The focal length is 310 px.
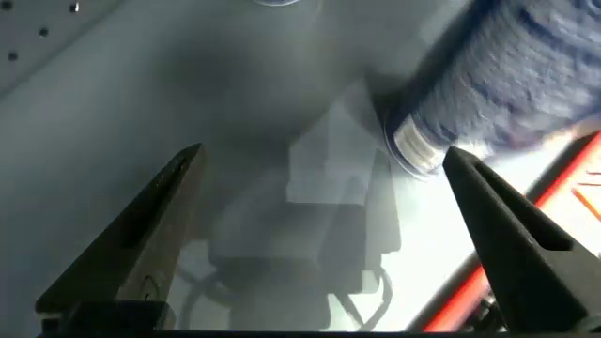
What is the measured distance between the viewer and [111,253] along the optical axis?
0.075m

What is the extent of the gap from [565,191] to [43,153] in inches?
12.07

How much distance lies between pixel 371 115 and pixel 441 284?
0.334 feet

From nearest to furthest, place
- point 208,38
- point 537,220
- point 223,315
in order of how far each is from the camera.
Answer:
1. point 537,220
2. point 223,315
3. point 208,38

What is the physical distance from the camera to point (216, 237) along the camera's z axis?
171 millimetres

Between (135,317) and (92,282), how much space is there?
0.015m

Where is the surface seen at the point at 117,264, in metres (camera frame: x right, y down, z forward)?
(-0.043, 0.022, 0.072)

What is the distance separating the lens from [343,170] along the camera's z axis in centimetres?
17.8

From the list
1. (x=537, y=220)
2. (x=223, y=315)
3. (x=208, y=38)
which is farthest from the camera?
(x=208, y=38)

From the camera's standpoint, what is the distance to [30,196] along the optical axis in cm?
17.7

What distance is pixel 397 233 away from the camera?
0.169 meters

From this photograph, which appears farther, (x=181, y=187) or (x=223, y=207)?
(x=223, y=207)

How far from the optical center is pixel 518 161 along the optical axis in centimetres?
17.7

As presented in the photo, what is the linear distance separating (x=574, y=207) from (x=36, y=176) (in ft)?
1.030

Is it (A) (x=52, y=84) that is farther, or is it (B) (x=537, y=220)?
(A) (x=52, y=84)

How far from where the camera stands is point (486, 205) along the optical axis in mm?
96

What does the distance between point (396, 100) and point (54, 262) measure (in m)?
0.218

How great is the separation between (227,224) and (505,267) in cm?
13.1

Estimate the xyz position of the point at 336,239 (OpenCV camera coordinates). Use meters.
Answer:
(0.020, 0.037, 0.169)

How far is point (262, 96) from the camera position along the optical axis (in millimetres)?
189

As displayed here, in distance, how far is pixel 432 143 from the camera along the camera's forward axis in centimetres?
15.0

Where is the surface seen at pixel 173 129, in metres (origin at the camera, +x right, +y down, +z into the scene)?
(-0.077, -0.027, 0.186)
